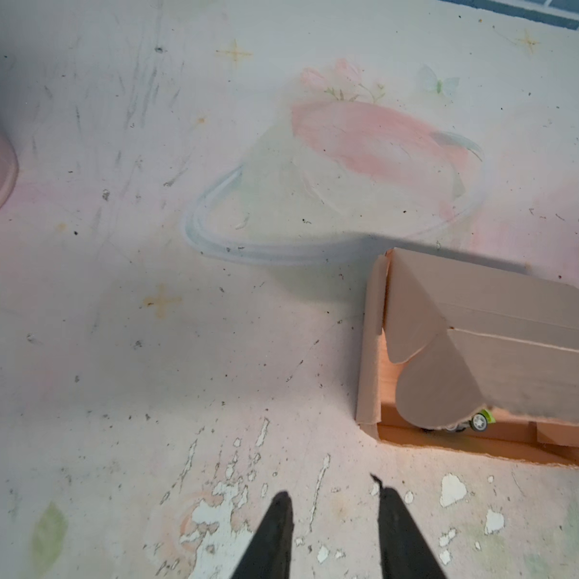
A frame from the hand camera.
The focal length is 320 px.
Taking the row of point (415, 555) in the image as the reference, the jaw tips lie above it.
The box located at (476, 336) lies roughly 3.2in from the fingertips.
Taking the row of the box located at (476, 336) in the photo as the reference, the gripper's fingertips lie below it.
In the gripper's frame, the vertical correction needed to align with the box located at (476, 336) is 0.9in up.
